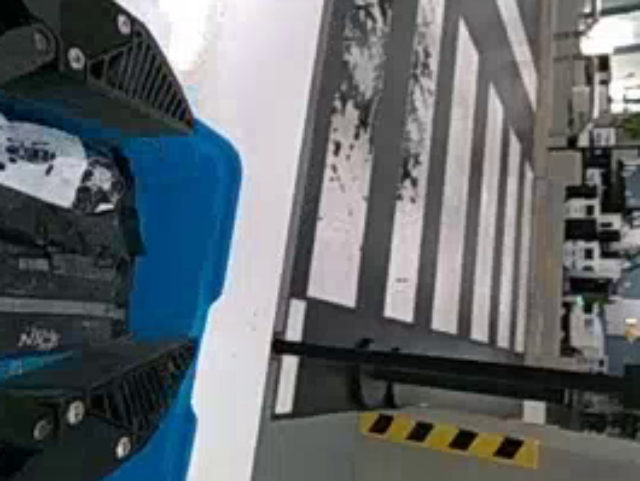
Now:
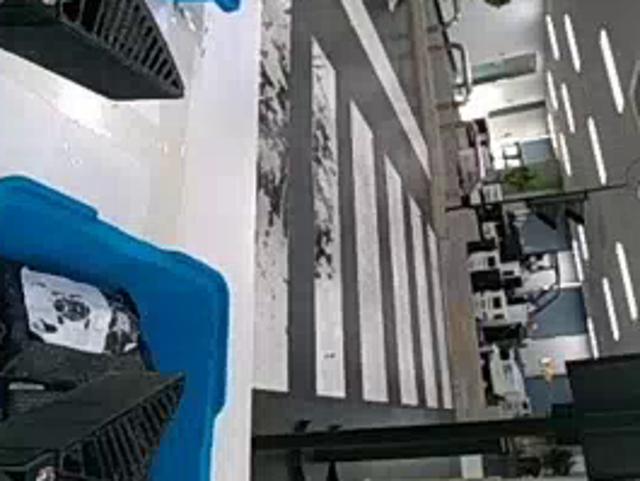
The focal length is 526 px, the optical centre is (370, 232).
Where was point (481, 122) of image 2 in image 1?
[604, 58]
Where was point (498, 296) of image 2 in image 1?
[591, 247]
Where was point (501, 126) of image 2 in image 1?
[626, 65]
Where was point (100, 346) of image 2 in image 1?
[66, 200]
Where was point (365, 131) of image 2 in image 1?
[472, 55]
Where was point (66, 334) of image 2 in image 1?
[17, 176]
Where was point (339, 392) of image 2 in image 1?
[407, 317]
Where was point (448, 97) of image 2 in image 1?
[570, 26]
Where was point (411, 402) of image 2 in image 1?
[481, 338]
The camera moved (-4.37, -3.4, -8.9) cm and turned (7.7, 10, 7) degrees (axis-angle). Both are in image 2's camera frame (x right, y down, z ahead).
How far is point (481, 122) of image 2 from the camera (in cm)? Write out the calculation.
Same point in image 1: (604, 58)
Lens distortion: small
With the camera's turn undone = (604, 58) rotated by (-7.7, -10, -7) degrees = (479, 122)
Shift in x = 479 − 481 = -2 px, too small to triangulate
Depth by eye ≈ 875.4 cm
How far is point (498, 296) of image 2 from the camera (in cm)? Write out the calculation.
Same point in image 1: (591, 247)
Lens distortion: small
With the camera's turn undone = (591, 247) rotated by (-7.7, -10, -7) degrees = (495, 295)
Shift in x = 495 − 498 = -3 px, too small to triangulate
Depth by eye ≈ 916.1 cm
